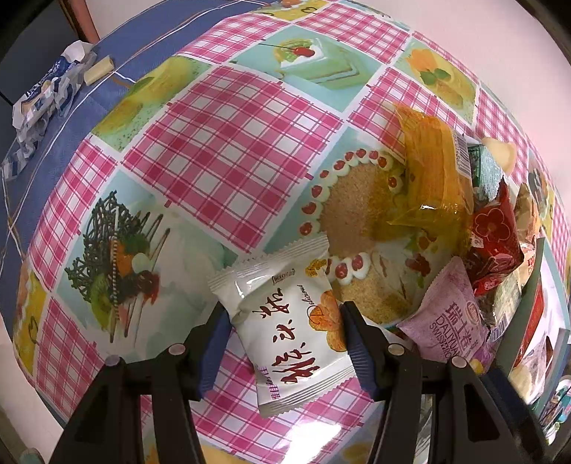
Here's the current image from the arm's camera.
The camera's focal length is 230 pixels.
The depth of the point at <379, 394> is 0.058 meters.
From the look of it, the point at <249, 176> is 0.136 meters from the camera.
The segment joining the point at <344, 435> and the point at <234, 113> has a length of 0.239 meters.
The distance between the camera and the point at <265, 129> comes out to 0.144 meters.
The point at <249, 176> lies at a distance from the point at <443, 132> of about 0.130 meters.
The point at <344, 435> sits 0.104 meters from the camera.
